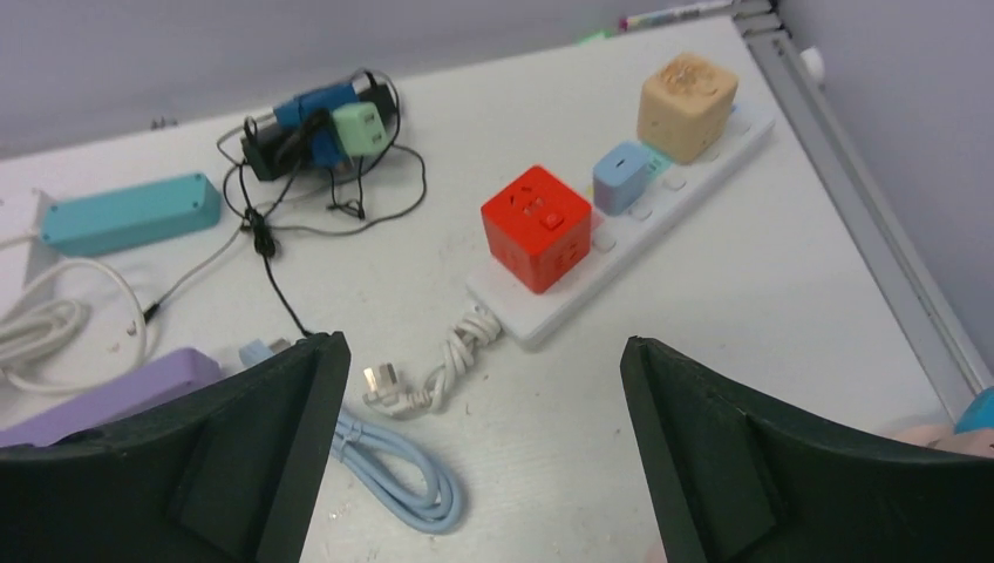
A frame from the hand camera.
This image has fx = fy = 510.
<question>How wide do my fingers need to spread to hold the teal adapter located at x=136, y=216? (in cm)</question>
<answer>5.8 cm.</answer>
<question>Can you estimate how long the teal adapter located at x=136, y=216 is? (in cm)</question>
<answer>17.1 cm.</answer>
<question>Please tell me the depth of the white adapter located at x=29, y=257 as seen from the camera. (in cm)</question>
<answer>49.6 cm.</answer>
